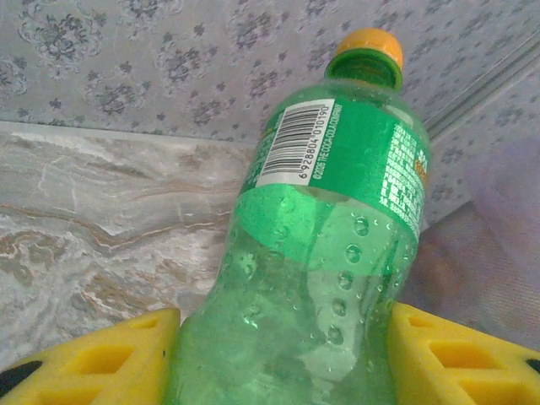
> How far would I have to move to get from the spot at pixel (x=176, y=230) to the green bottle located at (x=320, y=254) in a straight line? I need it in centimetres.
31.5 cm
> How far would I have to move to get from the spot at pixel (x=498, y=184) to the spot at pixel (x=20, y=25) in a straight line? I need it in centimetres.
47.8 cm
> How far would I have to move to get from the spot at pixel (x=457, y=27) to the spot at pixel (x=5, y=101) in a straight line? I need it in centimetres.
59.7 cm
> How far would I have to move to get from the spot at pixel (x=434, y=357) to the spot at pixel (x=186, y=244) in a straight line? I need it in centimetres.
32.9 cm
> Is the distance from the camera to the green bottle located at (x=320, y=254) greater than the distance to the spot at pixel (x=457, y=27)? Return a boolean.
false
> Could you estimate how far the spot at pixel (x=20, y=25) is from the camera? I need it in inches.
10.9 in
